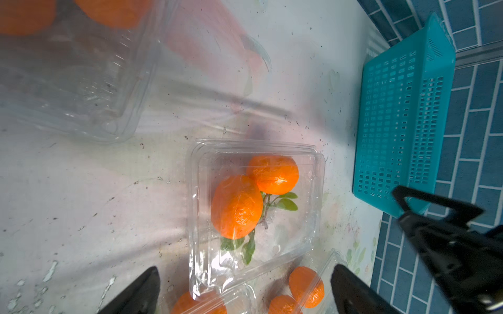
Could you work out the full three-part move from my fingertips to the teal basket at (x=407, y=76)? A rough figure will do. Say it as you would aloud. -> twenty-nine centimetres to the right / eight centimetres up / twenty-nine centimetres forward
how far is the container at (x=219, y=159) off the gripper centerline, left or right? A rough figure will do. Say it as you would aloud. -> three centimetres to the left
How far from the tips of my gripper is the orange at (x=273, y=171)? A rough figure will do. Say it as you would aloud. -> twelve centimetres
